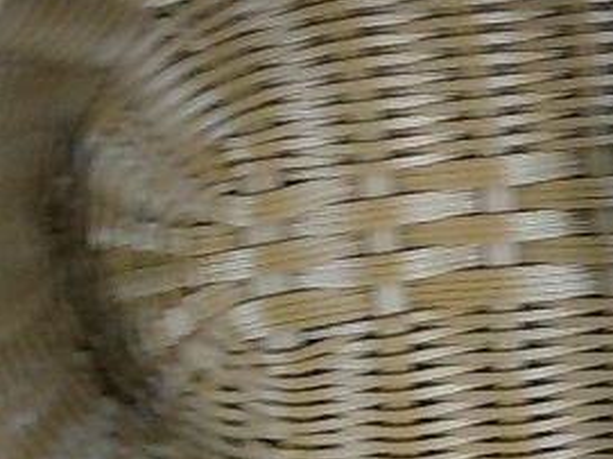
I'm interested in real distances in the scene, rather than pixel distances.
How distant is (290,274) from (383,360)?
0.124 ft

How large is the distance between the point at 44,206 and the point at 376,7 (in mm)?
105

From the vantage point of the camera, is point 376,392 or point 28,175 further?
point 376,392

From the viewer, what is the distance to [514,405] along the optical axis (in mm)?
310

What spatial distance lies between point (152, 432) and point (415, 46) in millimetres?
131

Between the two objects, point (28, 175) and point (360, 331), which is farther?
point (360, 331)

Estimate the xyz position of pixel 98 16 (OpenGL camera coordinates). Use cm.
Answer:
(-5.2, 5.3, -26.4)

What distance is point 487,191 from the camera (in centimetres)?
29.8

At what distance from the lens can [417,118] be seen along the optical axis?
29.3 centimetres

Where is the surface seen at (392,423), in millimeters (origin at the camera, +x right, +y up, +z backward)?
(25, -57, -306)

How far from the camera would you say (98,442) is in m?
0.288

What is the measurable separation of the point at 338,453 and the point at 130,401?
6.2 centimetres

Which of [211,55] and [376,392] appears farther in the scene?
[376,392]

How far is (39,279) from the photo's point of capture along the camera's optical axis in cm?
28.6

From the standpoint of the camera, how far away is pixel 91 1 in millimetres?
257

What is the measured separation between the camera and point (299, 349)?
29.8cm

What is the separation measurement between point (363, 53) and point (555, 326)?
9.7 cm

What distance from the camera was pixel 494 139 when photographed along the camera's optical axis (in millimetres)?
294

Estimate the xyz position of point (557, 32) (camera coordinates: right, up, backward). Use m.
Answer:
(0.069, 0.054, -0.289)

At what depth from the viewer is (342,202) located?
296 millimetres

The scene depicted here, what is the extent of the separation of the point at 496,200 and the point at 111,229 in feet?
0.355
